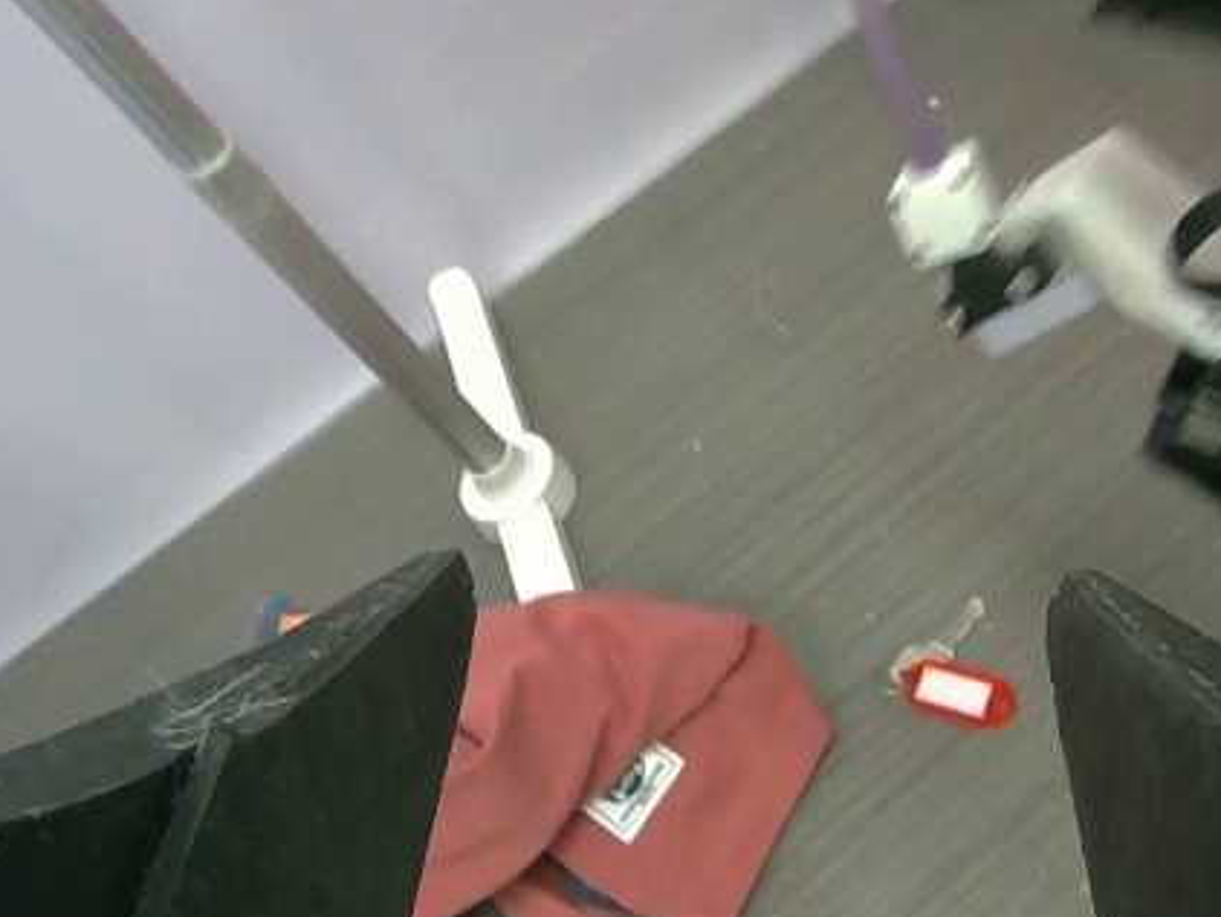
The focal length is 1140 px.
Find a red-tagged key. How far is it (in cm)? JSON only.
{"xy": [941, 689], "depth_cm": 47.7}
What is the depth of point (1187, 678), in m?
0.102
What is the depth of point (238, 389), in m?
0.708
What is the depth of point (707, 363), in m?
0.635
